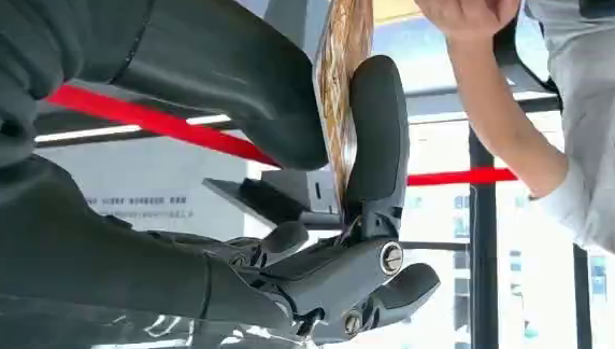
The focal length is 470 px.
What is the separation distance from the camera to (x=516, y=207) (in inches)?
131.89

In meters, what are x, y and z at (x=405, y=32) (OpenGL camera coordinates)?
(0.532, 0.762, -2.436)

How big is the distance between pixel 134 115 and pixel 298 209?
0.479 m

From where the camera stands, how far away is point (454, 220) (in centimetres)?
356.6

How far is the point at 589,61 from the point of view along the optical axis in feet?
2.466

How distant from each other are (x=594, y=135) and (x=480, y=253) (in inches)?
111.45

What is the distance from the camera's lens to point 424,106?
352.0 centimetres

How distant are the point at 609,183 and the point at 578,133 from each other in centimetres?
10.1

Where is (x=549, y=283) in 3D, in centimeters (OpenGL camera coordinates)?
(175.0, -79.1, -320.3)

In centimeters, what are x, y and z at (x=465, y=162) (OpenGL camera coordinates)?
(123.5, 9.6, -352.9)

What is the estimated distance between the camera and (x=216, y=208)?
11.307 ft

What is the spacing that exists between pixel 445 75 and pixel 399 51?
0.557m

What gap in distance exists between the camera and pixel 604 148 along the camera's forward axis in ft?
2.383

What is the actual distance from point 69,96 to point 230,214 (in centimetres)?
253.6

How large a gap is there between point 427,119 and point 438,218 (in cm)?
79.3

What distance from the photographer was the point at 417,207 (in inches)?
146.73

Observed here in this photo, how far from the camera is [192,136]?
1114 millimetres

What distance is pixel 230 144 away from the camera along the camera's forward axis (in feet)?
4.002
